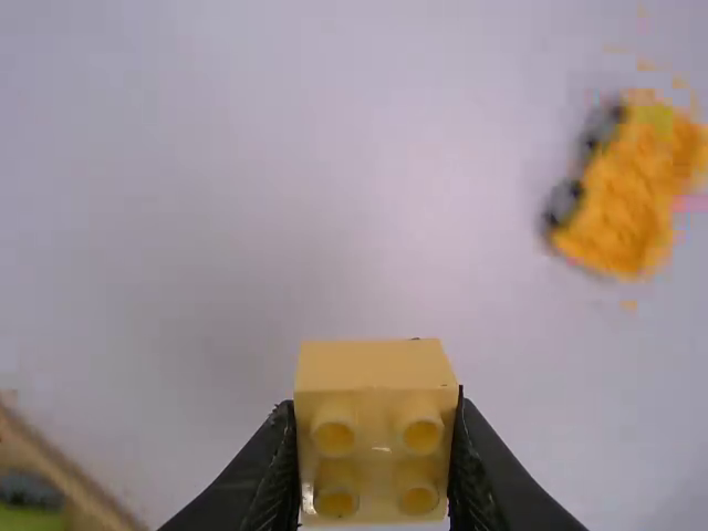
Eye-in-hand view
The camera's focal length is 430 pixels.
Along the camera's viewing axis, the spot at pixel (99, 300) is 25 centimetres out.
The spot at pixel (147, 285) has a depth from the camera of 25 centimetres.
Along the camera's viewing axis, the spot at pixel (272, 339) is 25 centimetres out.
Measured from the camera, the spot at pixel (35, 490) is 25 centimetres away.
By my estimate, the spot at pixel (49, 227) is 24 centimetres from the camera.
The distance between the lens and the spot at pixel (679, 436) is 27 centimetres.
The estimated distance from the spot at pixel (272, 339) to the spot at pixel (147, 285) is 8 centimetres.
